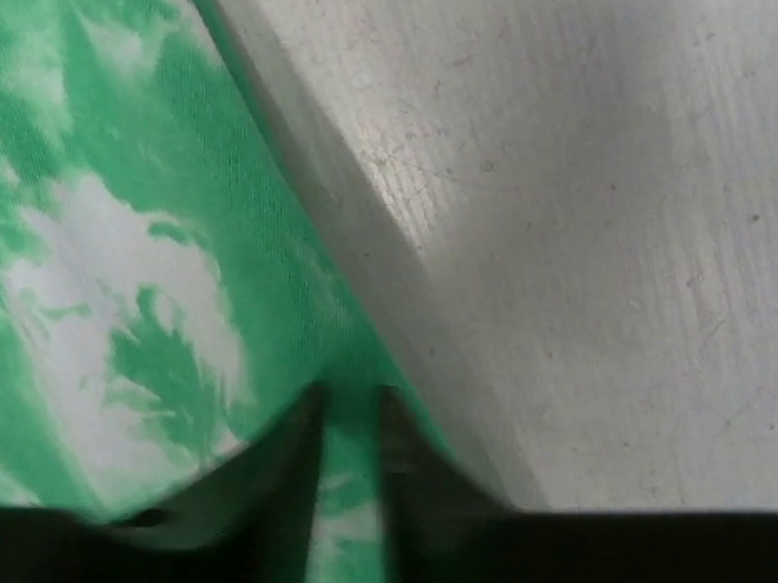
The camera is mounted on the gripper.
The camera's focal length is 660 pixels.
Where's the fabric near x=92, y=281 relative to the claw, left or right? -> left
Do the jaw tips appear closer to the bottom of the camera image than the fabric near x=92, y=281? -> yes
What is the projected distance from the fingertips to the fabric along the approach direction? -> ~3.8 centimeters
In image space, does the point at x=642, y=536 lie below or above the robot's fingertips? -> below
